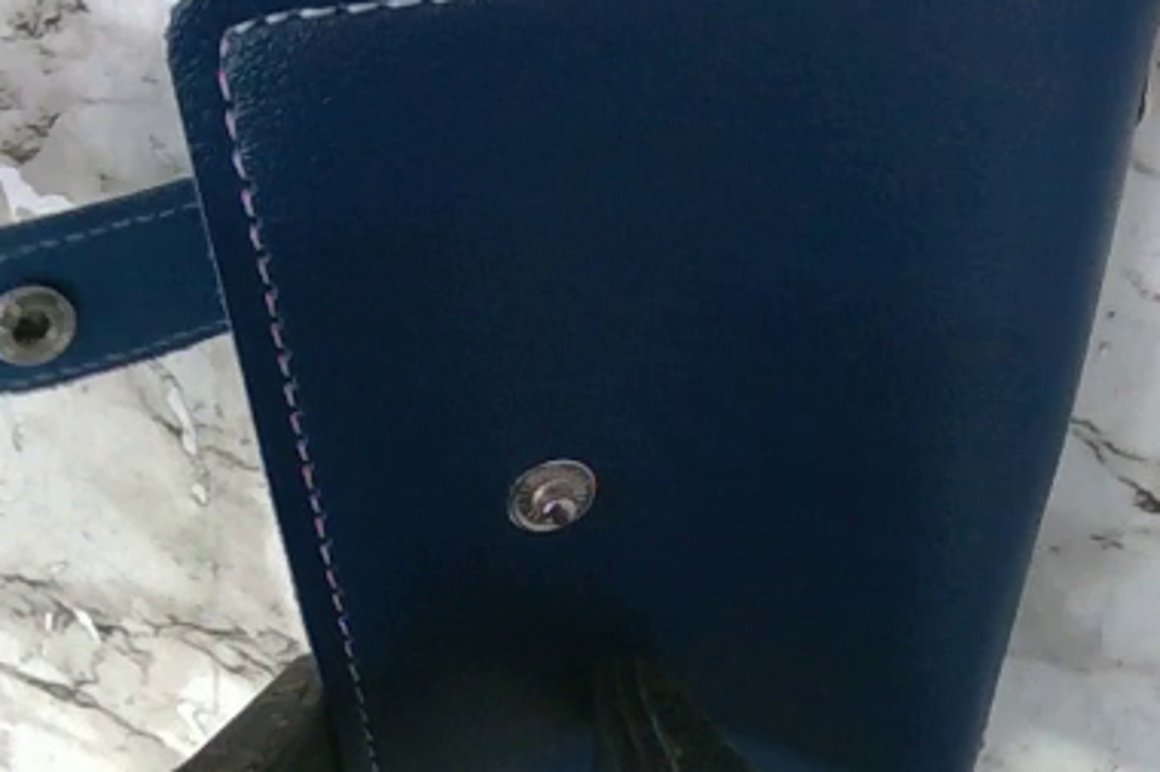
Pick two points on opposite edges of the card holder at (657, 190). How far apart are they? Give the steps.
Actual size ≈ 7.6 cm
Edges: (223, 304), (1073, 395)
Size in the image = √((1073 − 223)² + (395 − 304)²) = 855 px
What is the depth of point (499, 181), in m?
0.102
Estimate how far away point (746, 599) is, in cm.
13.2
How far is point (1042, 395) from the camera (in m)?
0.121
